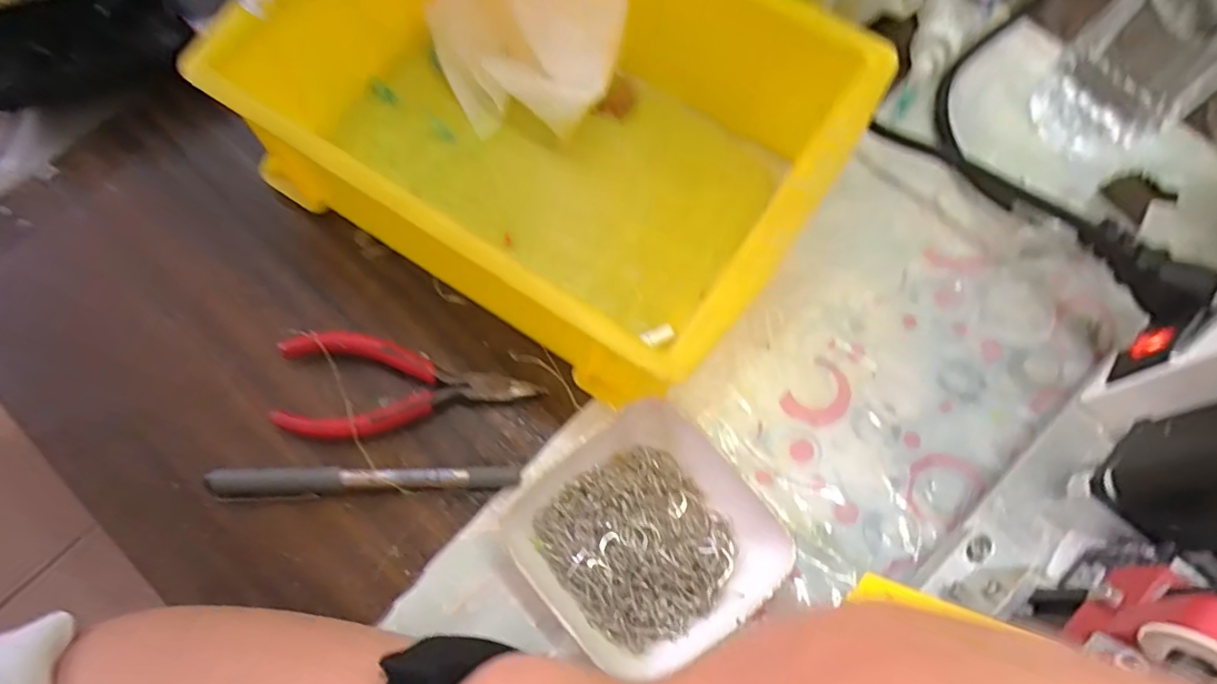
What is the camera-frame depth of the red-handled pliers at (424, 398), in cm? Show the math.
Edge pixels: (271, 419), (543, 391)
Real size across the view ≈ 12.6 cm
Size in pixels = sqrt((543 - 271)^2 + (419 - 391)^2) = 273 px
Focal length ≈ 640 px
Distance from the camera = focal length * real size / size in pixels = 640 * 12.6 / 273 = 29.5 cm
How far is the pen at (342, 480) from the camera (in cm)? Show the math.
Edge pixels: (204, 484), (519, 476)
Real size across the view ≈ 14.1 cm
Size in pixels = sqrt((519 - 204)^2 + (484 - 476)^2) = 315 px
Distance from the camera = focal length * real size / size in pixels = 640 * 14.1 / 315 = 28.6 cm
